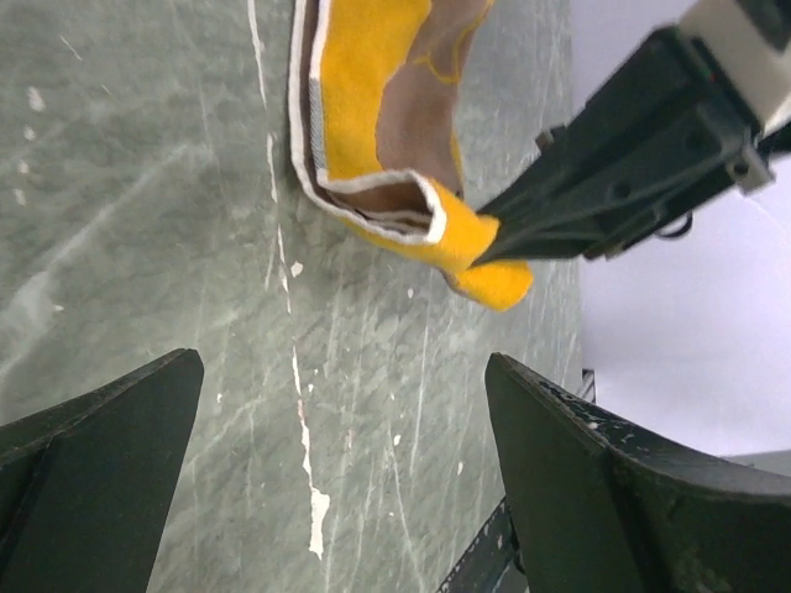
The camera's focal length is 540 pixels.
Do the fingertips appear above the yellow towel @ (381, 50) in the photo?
no
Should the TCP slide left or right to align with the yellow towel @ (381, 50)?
right
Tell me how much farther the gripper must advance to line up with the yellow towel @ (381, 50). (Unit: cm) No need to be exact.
20
